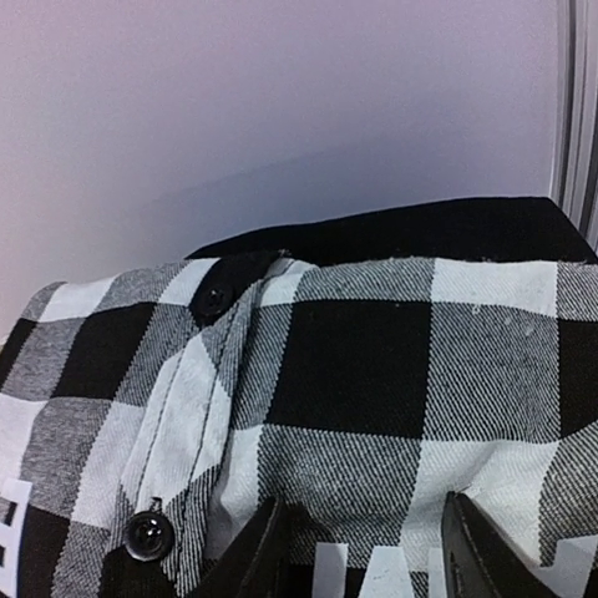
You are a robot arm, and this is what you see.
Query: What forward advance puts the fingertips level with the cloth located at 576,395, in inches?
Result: Something like 0.3 in.
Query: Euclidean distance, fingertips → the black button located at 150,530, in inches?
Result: 2.0 in.
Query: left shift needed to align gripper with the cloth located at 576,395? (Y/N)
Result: N.
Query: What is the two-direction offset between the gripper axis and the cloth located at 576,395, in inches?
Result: The gripper should go 1.9 in to the right and 1.1 in up.
